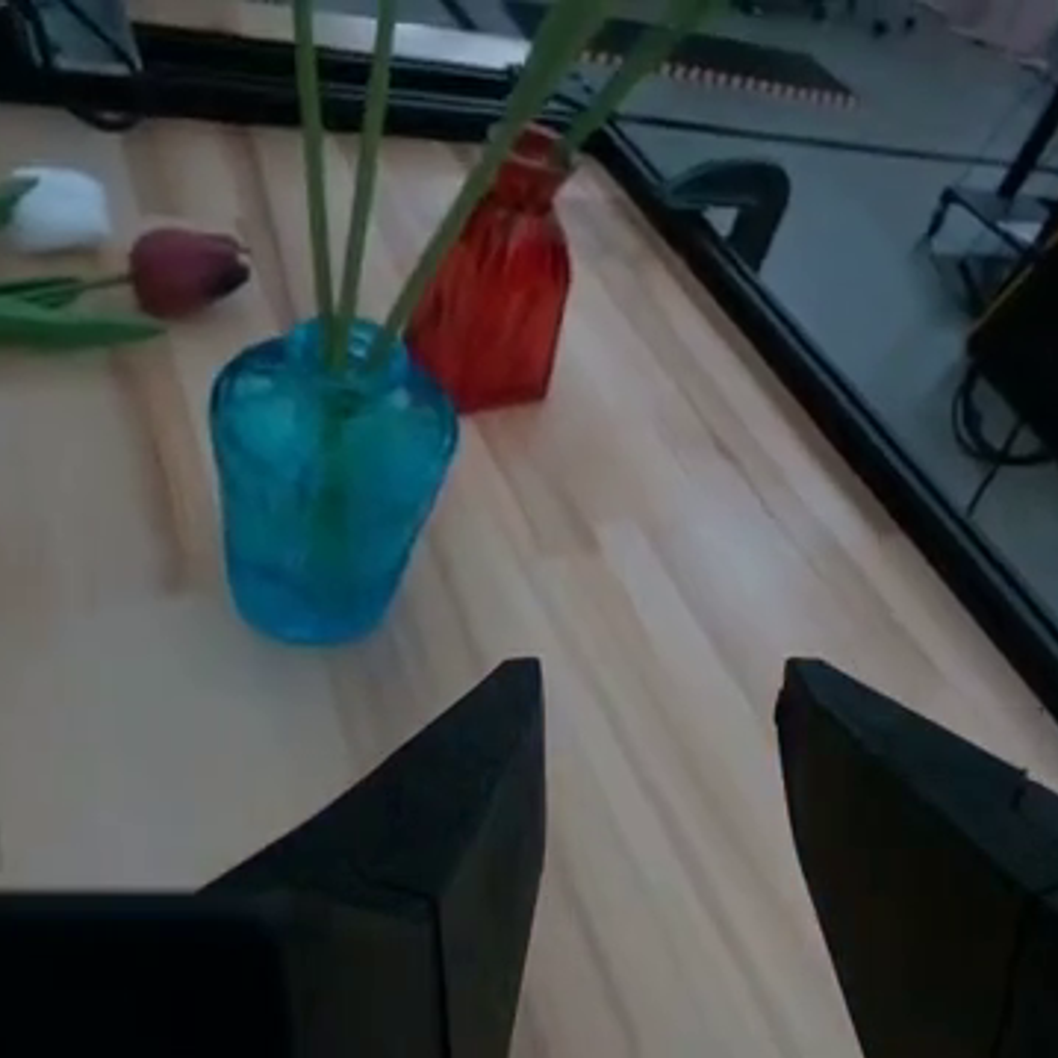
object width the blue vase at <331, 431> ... 0.060 meters
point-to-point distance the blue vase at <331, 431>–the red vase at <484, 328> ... 0.145 meters
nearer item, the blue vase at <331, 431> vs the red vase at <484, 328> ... the blue vase
